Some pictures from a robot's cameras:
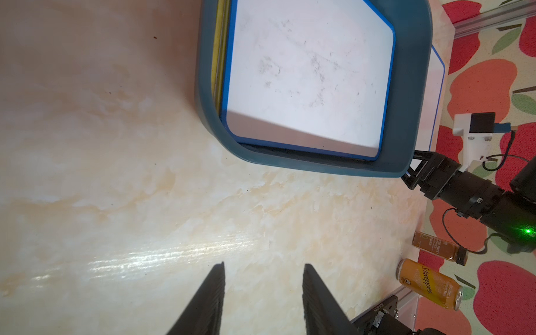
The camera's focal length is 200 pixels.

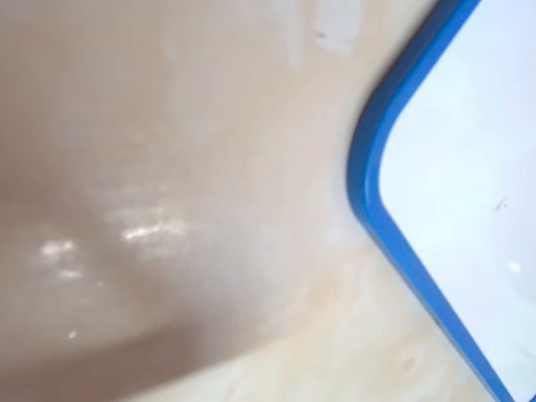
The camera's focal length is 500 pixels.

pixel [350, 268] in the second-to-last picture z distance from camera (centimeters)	38.4
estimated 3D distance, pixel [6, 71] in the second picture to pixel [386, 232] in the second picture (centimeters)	8.7
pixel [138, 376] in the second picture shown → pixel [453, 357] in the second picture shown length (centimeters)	12.2
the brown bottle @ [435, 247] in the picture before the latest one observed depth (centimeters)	53.3
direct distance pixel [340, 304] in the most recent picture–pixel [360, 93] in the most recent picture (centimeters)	4.9
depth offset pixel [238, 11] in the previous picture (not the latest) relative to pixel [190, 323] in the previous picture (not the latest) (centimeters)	10.8
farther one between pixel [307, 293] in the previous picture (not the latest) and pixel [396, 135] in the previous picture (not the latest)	pixel [396, 135] in the previous picture (not the latest)
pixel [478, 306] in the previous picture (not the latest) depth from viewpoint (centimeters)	56.6
